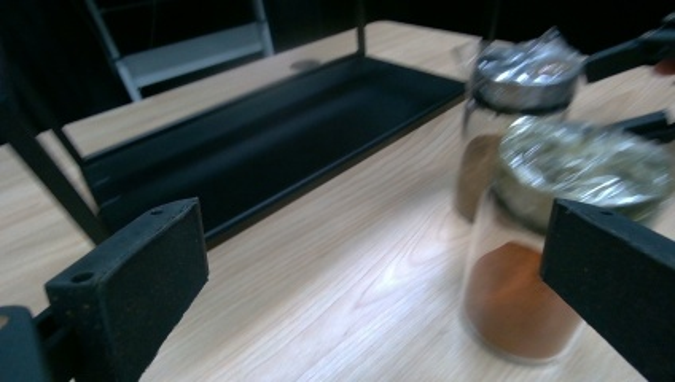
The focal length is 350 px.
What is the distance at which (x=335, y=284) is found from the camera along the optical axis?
0.600 feet

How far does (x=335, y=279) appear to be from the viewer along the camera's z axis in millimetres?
185

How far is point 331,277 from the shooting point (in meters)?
0.186

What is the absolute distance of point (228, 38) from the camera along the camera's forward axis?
136.4 cm

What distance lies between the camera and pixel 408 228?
0.684 ft

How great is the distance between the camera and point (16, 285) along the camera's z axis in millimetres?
208

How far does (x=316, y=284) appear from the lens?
18.4 centimetres

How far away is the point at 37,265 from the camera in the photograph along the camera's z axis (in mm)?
220

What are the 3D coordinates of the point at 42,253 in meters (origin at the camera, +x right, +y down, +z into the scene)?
(-0.196, 0.041, 0.228)

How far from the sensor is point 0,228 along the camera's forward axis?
25.0 cm
